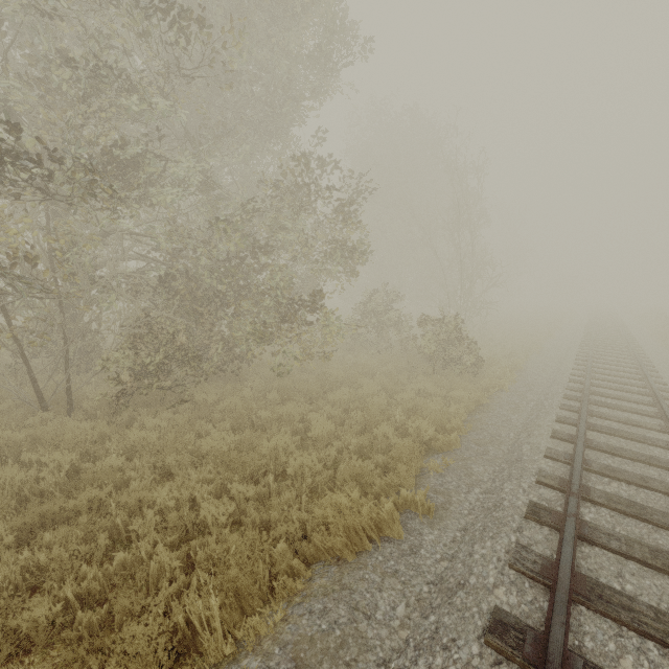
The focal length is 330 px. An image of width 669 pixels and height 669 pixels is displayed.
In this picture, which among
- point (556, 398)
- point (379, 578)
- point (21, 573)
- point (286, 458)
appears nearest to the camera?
point (379, 578)

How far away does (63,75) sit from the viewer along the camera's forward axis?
599 centimetres

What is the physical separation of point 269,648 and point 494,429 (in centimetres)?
605

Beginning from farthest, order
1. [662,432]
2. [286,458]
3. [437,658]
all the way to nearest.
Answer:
1. [662,432]
2. [286,458]
3. [437,658]

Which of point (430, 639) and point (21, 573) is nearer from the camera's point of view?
point (430, 639)

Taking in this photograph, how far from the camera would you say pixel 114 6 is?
19.6 ft

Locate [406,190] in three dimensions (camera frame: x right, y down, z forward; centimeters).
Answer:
(548, -1100, 2561)

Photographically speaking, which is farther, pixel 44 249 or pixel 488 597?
pixel 44 249

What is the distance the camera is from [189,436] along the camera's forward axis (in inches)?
264

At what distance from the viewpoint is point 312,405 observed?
9.08 metres

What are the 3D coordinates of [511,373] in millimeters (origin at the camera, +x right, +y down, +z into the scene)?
(6112, 1352, 11539)

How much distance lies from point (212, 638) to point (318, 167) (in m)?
10.1

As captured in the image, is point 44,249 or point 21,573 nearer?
point 21,573

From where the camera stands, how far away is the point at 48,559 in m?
4.06

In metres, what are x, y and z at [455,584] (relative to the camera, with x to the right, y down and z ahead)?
(1.26, 2.60, 3.48)

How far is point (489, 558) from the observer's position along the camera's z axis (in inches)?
148

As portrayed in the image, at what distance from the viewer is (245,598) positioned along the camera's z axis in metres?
3.66

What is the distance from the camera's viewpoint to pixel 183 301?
9133mm

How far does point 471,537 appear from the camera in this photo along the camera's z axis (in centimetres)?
415

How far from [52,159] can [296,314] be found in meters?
5.57

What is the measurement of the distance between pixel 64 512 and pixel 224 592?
289 cm

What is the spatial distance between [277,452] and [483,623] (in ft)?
13.5
